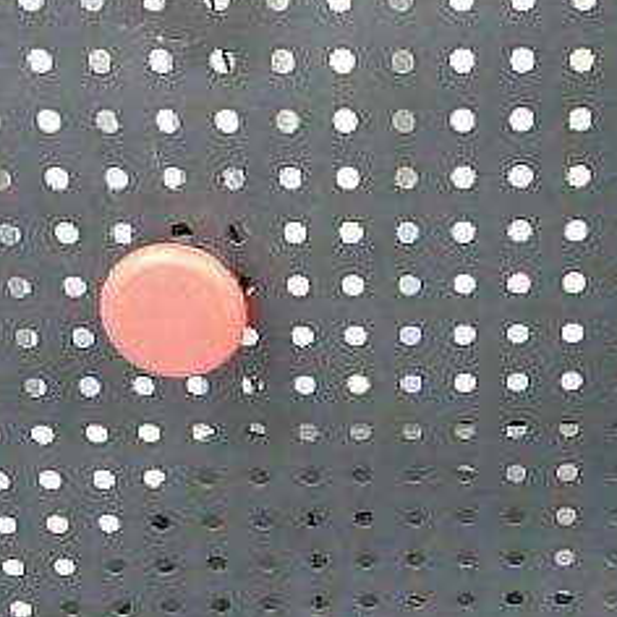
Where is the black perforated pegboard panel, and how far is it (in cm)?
(380, 445), 39.2 cm
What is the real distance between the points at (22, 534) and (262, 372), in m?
0.097
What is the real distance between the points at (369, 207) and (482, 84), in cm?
4.6
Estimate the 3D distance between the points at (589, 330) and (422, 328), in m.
0.049
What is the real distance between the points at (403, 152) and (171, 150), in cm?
6.3
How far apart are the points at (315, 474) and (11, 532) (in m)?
0.098
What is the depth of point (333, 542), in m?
0.406
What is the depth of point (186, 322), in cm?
34.5
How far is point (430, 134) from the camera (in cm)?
34.9
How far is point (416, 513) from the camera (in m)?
0.404
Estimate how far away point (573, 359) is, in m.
0.379
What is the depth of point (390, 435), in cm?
39.0
